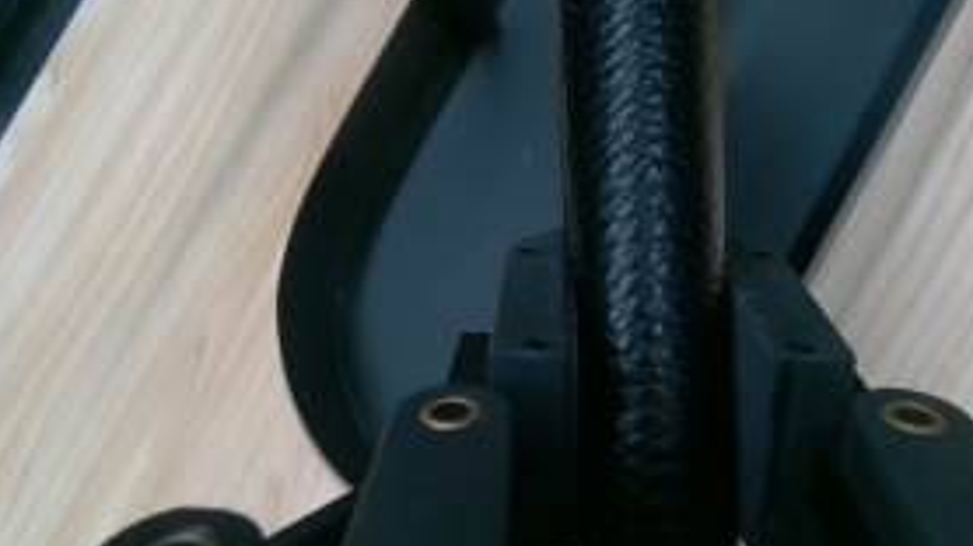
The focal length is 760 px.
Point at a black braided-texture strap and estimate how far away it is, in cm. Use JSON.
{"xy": [638, 183], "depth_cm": 9.4}
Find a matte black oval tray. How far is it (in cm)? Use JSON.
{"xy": [400, 253], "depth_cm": 26.8}
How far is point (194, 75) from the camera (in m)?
0.328
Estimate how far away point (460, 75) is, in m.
0.276
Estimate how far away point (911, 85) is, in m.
0.221
